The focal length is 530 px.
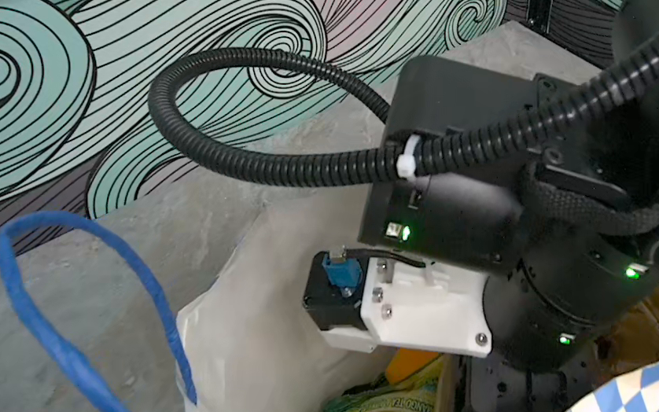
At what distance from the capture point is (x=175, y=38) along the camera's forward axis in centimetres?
65.2

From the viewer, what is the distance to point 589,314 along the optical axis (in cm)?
19.6

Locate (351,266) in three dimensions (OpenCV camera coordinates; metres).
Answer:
(0.013, 0.028, 0.273)

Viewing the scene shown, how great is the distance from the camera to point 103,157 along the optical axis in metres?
0.685

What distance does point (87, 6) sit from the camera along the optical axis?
1.946 feet

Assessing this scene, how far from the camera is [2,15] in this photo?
0.567m

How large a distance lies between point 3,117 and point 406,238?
1.803 feet

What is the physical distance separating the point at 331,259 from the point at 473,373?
3.50 inches

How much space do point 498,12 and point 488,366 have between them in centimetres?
77.3

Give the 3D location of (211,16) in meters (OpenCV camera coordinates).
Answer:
(-0.128, -0.207, 0.657)

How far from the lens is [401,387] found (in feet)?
1.253

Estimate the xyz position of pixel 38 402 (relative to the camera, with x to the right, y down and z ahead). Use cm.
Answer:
(-23.9, 15.6, 55.2)

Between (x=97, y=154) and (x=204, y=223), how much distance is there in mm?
139

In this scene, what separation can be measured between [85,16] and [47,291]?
0.859 ft

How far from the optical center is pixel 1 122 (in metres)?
0.618

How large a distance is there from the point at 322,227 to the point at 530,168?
6.73 inches

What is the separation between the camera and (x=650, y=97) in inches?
5.20

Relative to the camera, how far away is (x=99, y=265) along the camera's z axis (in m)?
0.647
